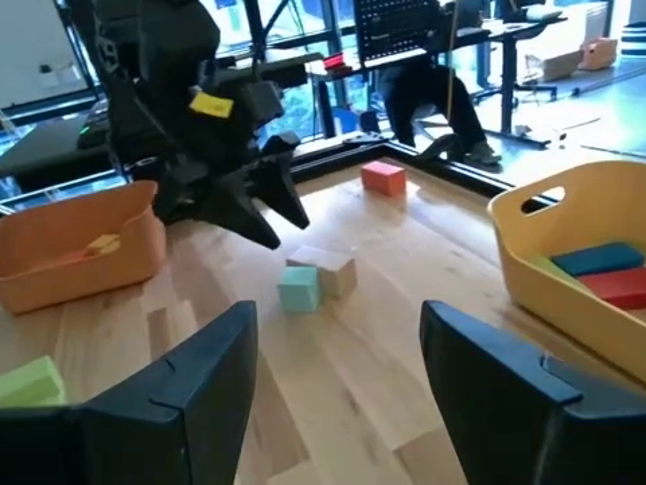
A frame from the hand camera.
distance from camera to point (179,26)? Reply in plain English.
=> The distance from the camera to point (179,26) is 33.6 centimeters.
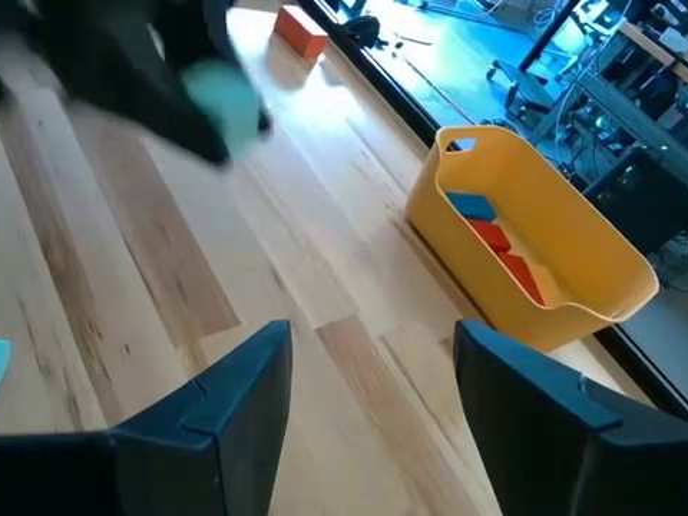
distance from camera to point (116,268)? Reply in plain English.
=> The distance from the camera to point (116,268) is 26.8 centimeters.
